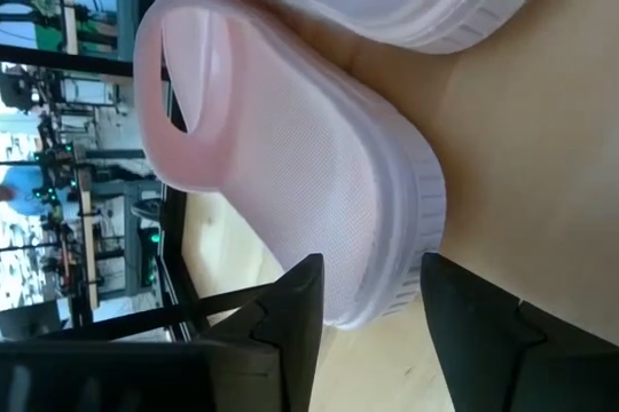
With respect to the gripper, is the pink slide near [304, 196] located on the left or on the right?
Left.
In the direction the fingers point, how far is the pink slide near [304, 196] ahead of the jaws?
6.5 cm.
